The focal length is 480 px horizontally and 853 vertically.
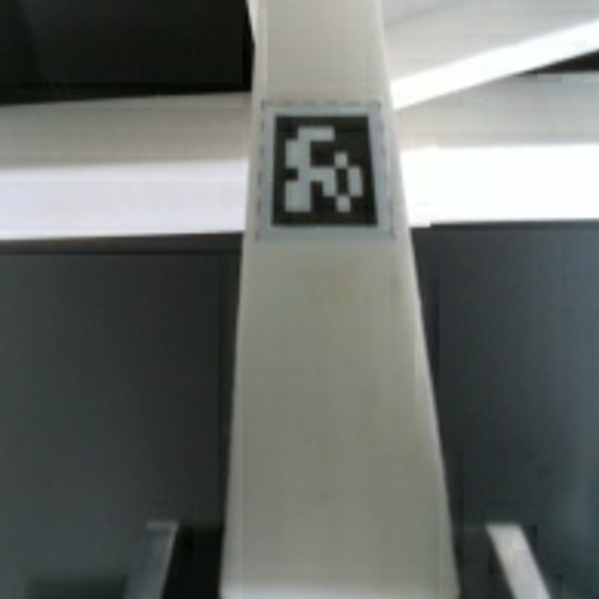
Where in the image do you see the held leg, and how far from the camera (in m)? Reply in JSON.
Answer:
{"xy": [333, 330], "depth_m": 0.082}

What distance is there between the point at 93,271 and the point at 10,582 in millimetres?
230

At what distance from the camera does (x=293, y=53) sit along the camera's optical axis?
0.108m

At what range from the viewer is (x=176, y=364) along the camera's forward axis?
28.3 cm

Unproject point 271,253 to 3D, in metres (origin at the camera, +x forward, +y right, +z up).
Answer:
(0.087, -0.005, 0.005)

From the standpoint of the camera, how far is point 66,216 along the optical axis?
0.206m

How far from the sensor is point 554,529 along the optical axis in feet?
1.079

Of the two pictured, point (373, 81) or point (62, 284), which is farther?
point (62, 284)

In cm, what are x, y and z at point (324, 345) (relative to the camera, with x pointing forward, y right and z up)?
(8.1, 0.4, -0.4)

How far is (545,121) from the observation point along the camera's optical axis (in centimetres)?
18.7

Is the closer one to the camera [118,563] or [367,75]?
[367,75]

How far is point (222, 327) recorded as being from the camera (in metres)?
0.269

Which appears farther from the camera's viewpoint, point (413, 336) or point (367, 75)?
point (367, 75)

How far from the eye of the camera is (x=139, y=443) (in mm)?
314

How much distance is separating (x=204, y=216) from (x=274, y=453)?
0.137 metres

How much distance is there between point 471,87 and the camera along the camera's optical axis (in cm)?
19.2

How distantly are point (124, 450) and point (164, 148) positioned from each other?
0.524ft

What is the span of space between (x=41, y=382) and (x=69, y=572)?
12.9 cm
